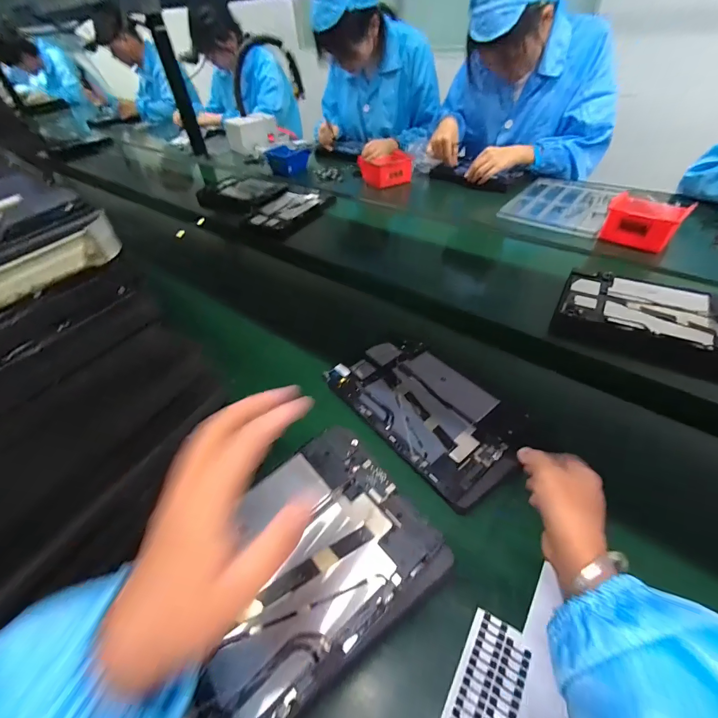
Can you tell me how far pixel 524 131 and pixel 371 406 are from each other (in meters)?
1.026

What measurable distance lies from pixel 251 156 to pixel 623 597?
147.4 centimetres

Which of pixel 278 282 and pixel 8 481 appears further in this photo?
pixel 278 282

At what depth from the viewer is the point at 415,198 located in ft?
3.740

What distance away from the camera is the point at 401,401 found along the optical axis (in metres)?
0.459

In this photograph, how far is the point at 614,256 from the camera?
2.414ft

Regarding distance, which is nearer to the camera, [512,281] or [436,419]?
[436,419]

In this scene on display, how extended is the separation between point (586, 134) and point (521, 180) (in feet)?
0.648

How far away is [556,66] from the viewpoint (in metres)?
0.918

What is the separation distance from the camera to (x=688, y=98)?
4.529 ft

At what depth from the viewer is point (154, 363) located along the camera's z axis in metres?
0.258

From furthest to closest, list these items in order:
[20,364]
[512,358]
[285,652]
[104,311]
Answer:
1. [512,358]
2. [285,652]
3. [104,311]
4. [20,364]

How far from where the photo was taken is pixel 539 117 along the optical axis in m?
0.981

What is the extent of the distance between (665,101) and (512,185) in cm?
111.6

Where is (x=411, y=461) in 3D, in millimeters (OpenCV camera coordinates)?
(60, 117, 399)

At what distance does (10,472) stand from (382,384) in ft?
1.193

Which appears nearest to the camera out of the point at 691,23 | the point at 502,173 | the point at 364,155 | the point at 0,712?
the point at 0,712

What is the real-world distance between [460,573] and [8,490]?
35.6 cm

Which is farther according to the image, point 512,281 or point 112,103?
point 112,103

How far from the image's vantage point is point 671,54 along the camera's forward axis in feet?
4.487

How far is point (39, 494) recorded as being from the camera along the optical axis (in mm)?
235

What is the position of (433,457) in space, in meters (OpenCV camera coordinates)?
(0.085, 0.112, 0.400)

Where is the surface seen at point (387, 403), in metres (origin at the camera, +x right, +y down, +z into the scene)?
(0.038, 0.058, 0.458)
